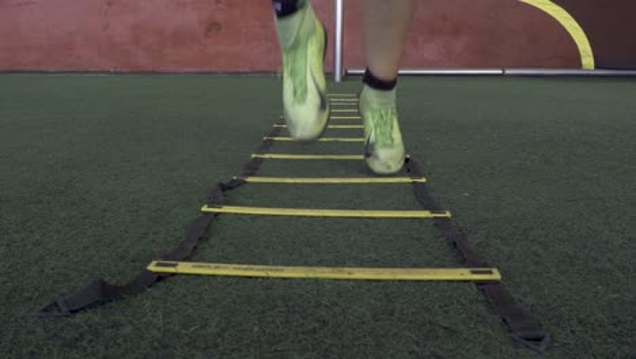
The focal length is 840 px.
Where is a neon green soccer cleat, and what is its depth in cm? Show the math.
Location: (303, 74)
Opposite edges: (299, 10), (306, 140)
Span in the image = √((306 − 299)² + (140 − 10)²) = 130 px
True span ≈ 24.1 cm
Distance from the camera = focal length × true span ÷ span in the image = 840 × 24.1 ÷ 130 = 155.7 cm
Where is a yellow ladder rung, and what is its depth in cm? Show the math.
Location: (324, 272)
Opposite edges: (147, 267), (500, 275)
Span in the image = √((500 − 147)² + (275 − 267)²) = 353 px
True span ≈ 48.2 cm
Distance from the camera = focal length × true span ÷ span in the image = 840 × 48.2 ÷ 353 = 114.7 cm
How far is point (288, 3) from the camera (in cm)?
147.9
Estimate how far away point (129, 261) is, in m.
1.195
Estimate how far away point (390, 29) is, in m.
1.568
